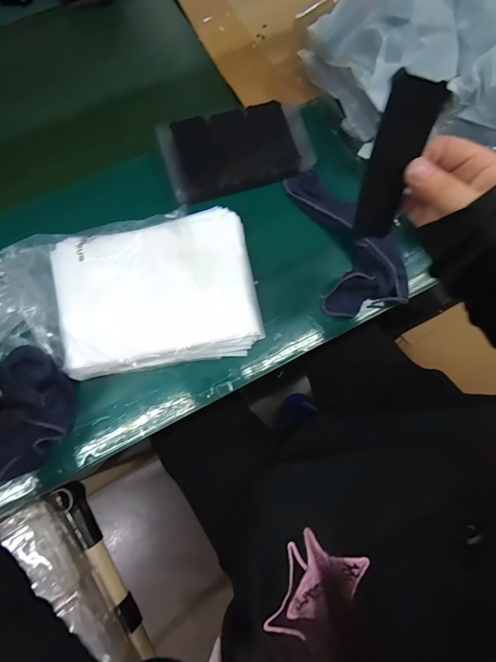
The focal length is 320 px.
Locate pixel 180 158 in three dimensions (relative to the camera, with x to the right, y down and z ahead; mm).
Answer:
(-88, -226, 420)

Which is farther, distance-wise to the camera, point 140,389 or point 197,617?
point 197,617

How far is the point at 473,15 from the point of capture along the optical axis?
0.35 m

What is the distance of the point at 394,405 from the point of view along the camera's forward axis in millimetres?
509

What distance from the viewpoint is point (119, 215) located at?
540mm

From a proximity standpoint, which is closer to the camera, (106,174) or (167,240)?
(167,240)

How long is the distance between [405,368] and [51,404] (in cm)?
49.2

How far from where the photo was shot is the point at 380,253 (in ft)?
1.30

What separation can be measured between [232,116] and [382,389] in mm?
457

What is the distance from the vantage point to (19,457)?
13.93 inches

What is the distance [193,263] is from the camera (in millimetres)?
367

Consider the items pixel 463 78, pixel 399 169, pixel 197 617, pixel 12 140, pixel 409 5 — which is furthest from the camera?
pixel 197 617

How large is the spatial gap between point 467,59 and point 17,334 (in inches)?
23.86

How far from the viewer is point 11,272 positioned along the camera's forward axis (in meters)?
0.38

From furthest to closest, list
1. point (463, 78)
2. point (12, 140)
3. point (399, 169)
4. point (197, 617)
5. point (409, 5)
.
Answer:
point (197, 617) > point (12, 140) > point (463, 78) > point (409, 5) > point (399, 169)

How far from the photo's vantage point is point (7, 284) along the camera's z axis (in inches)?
14.57

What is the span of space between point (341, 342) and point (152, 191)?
0.40 m

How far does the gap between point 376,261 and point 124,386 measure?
0.34 m

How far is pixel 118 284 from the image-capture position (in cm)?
35.5

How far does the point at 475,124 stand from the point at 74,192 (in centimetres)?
57.0

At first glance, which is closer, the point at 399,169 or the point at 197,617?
the point at 399,169

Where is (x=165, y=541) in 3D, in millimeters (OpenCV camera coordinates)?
(-262, 666, 1016)

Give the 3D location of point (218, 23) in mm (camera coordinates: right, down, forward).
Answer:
(-46, -480, 500)
